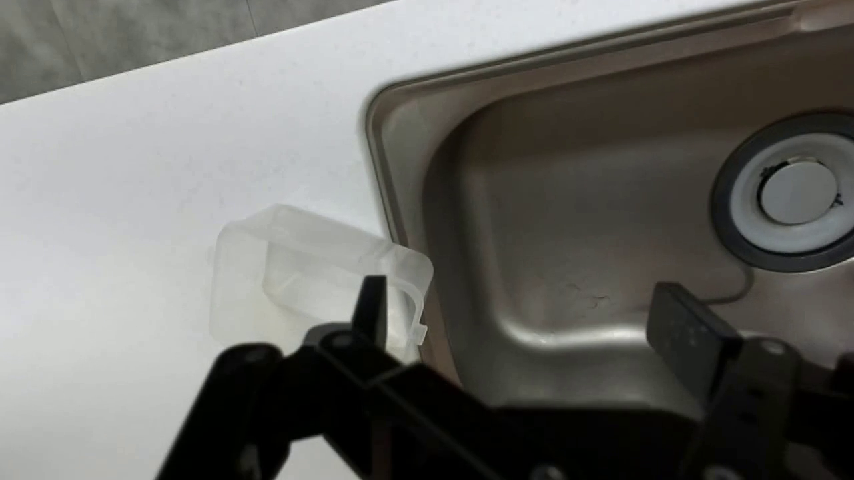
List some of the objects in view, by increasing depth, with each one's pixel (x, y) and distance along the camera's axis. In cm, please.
1. clear plastic container: [281, 272]; 48.2 cm
2. sink drain strainer: [783, 200]; 56.8 cm
3. stainless steel sink: [548, 195]; 59.1 cm

